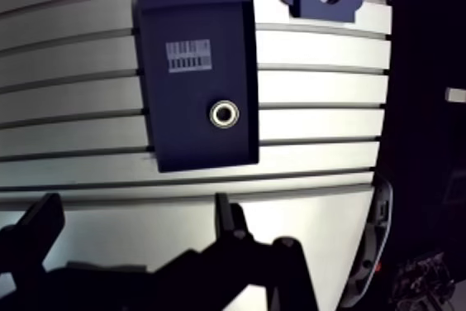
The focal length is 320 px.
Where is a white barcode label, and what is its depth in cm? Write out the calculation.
Location: (189, 53)
Opposite edges: (167, 57), (211, 54)
Apparent size = sqrt((211 - 167)^2 + (57 - 54)^2) = 44 px
Real size ≈ 5.1 cm
Depth = focal length * real size / apparent size = 320 * 5.1 / 44 = 37.1 cm
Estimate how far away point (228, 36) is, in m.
0.345
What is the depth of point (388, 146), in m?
1.474
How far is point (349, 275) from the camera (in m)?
0.530
